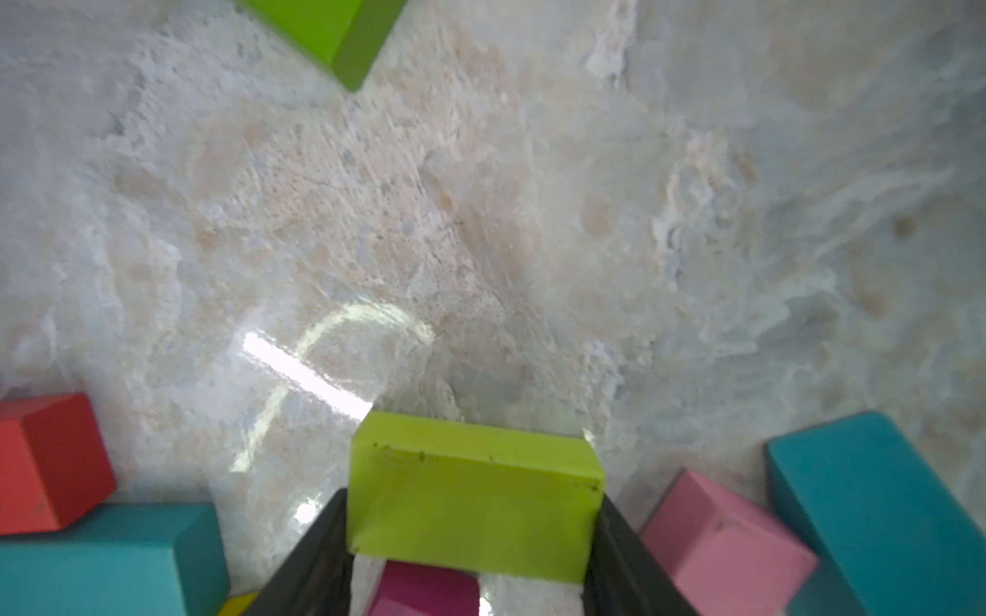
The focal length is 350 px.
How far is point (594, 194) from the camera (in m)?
0.085
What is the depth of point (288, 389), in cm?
9.7
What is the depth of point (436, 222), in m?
0.087
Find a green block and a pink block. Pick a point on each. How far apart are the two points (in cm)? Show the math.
Green block: at (467, 497), depth ≈ 8.1 cm
Pink block: at (416, 589), depth ≈ 9.1 cm
Gap in the image plane ≈ 3.1 cm
Depth gap = 9.1 - 8.1 = 1.0 cm
Distance = √(gap in the image plane² + depth gap²) = √(3.1² + 1.0²) = 3.3 cm
